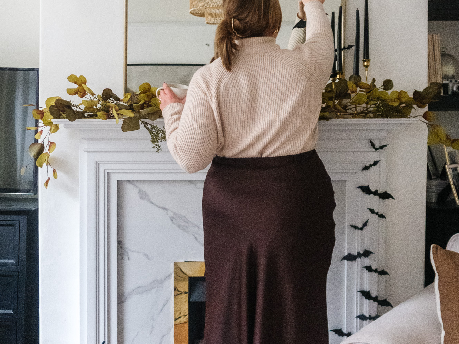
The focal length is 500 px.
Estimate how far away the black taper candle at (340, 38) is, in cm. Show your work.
Edges: (340, 6), (340, 79)
Real span ≈ 30.2 cm
Apparent span = 79 − 6 = 73 px
Distance = focal length × real span / apparent span = 500 × 30.2 / 73 = 206.8 cm
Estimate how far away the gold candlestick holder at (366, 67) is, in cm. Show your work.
Edges: (366, 59), (366, 82)
Real span ≈ 9.7 cm
Apparent span = 82 − 59 = 23 px
Distance = focal length × real span / apparent span = 500 × 9.7 / 23 = 210.9 cm
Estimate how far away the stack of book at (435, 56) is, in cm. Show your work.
Edges: (435, 34), (435, 82)
Real span ≈ 22.0 cm
Apparent span = 82 − 34 = 48 px
Distance = focal length × real span / apparent span = 500 × 22.0 / 48 = 229.2 cm
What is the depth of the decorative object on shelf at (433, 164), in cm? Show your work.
Edges: (429, 146), (432, 179)
Real span ≈ 15.9 cm
Apparent span = √((432 − 429)² + (179 − 146)²) = 33 px
Distance = focal length × real span / apparent span = 500 × 15.9 / 33 = 240.9 cm
